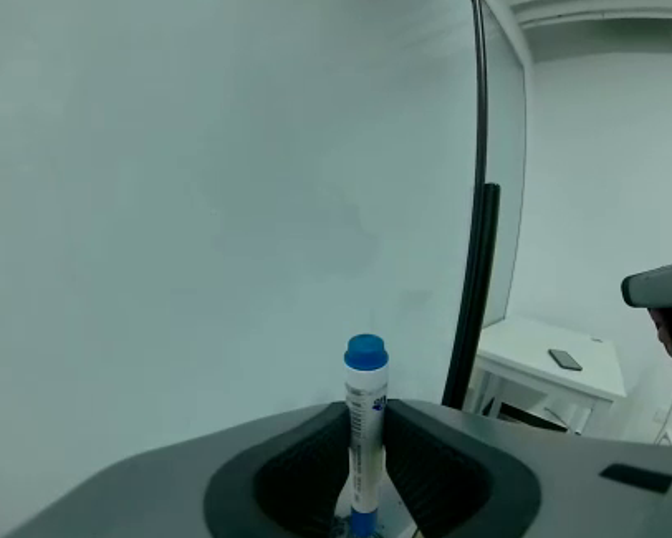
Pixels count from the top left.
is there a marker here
yes
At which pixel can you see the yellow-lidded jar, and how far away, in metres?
The camera can't see the yellow-lidded jar from here.
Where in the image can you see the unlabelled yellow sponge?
I can't answer that: there isn't an unlabelled yellow sponge in the photo.
